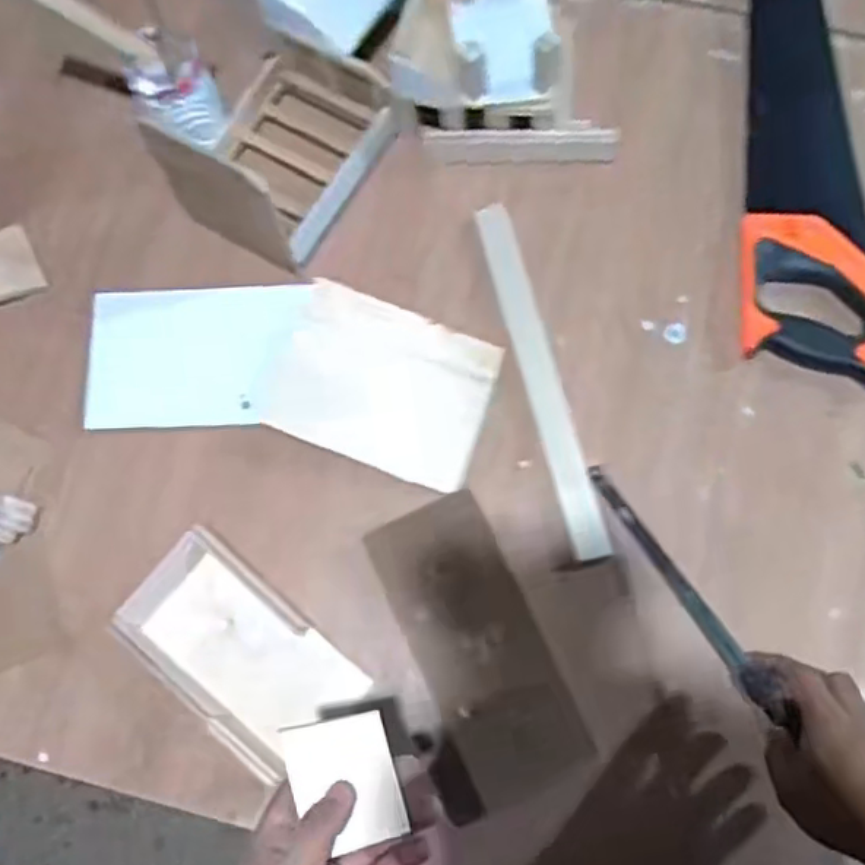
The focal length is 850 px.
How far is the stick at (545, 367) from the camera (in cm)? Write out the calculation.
Edges: (489, 205), (594, 561)
Actual size ≈ 30.3 cm
Size in the image = sqrt((594 - 489)^2 + (561 - 205)^2) = 371 px
Distance from the camera = focal length * actual size / size in the image = 850 * 30.3 / 371 = 69.4 cm
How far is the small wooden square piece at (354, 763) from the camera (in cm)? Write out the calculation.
Edges: (330, 707), (372, 847)
Actual size ≈ 7.9 cm
Size in the image = sqrt((372 - 330)^2 + (847 - 707)^2) = 146 px
Distance from the camera = focal length * actual size / size in the image = 850 * 7.9 / 146 = 46.0 cm
